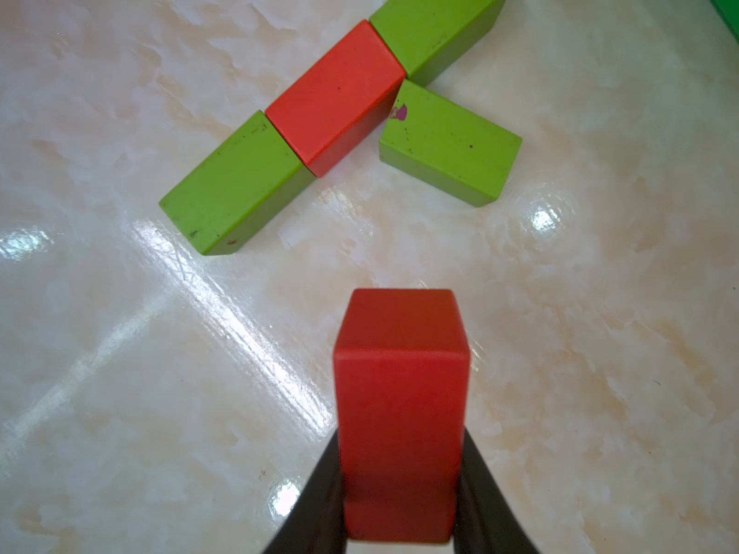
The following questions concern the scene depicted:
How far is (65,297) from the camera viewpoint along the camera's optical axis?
18.4cm

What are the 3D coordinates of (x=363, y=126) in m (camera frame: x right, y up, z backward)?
(-0.002, 0.070, -0.154)

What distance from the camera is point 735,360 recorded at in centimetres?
17.8

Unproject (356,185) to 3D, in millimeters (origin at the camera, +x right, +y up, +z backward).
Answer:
(-6, 48, -173)

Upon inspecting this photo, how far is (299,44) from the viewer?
169mm

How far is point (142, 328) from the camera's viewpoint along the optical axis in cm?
18.4

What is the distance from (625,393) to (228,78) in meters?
0.288

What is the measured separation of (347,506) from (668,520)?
0.245 m

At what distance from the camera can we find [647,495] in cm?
18.7

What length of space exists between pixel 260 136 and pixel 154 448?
0.173m

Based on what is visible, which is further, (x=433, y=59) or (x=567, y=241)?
(x=567, y=241)

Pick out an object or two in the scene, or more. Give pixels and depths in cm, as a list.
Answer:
- red block (401,412): 6.9 cm

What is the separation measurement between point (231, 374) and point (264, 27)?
0.179 metres

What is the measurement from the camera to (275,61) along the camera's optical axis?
17.0 centimetres

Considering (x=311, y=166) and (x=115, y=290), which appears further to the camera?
(x=115, y=290)

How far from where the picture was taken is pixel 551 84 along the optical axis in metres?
0.166

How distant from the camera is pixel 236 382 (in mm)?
186

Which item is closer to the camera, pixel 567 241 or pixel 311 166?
pixel 311 166
